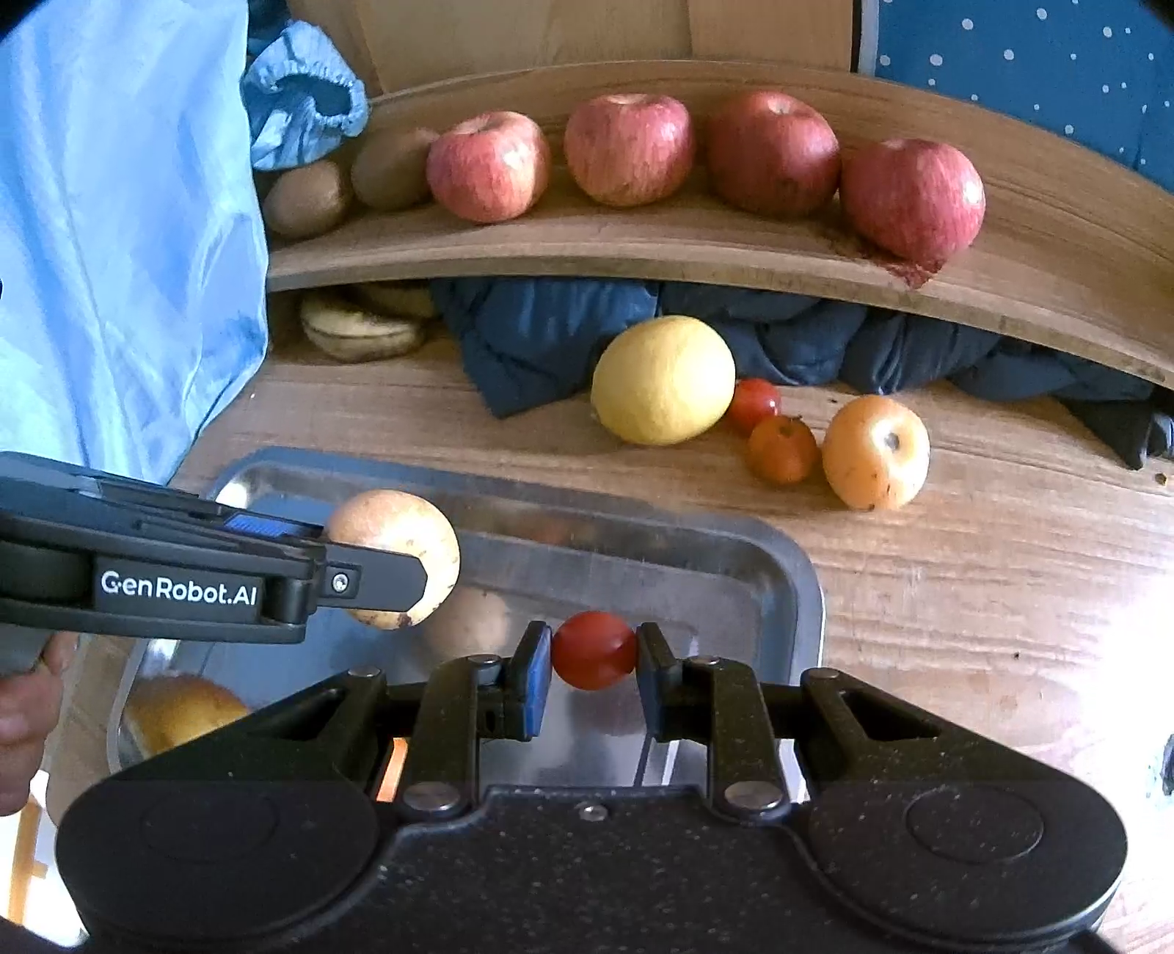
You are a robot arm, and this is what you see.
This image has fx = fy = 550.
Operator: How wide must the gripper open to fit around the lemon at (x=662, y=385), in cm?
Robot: Around 6.1 centimetres, I'd say.
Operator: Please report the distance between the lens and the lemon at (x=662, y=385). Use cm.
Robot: Roughly 21.1 centimetres.
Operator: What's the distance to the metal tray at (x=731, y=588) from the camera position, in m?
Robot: About 0.207 metres.
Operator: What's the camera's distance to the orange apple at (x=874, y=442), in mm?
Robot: The orange apple at (x=874, y=442) sits about 195 millimetres away.
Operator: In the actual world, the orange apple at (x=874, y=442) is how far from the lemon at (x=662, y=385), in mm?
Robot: Around 87 millimetres.
